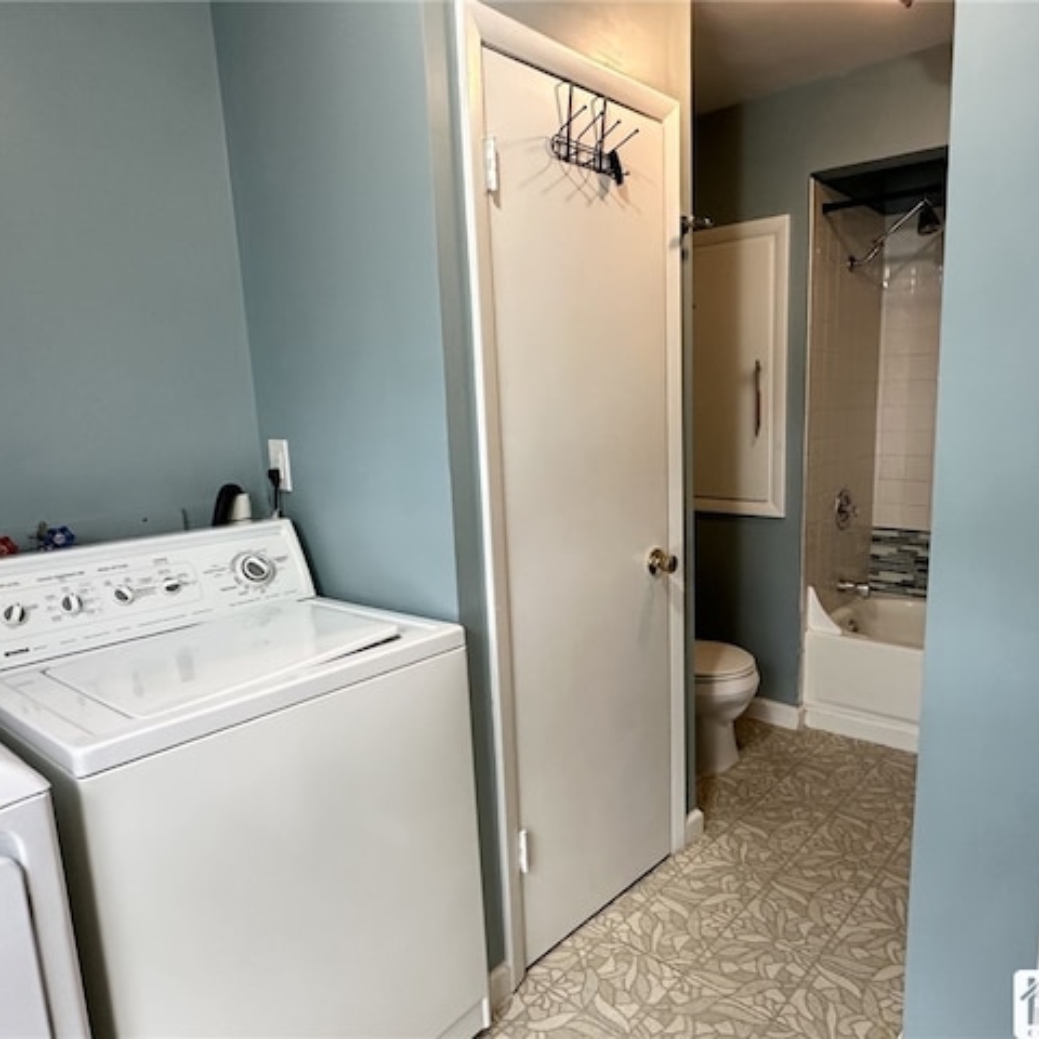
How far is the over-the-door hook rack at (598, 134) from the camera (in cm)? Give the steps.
Edge pixels: (549, 139), (628, 172)
Real span ≈ 19.5 cm
Span in the image = √((628 − 549)² + (172 − 139)²) = 86 px
Focal length ≈ 750 px
Distance from the camera = focal length × real span ÷ span in the image = 750 × 19.5 ÷ 86 = 170.1 cm
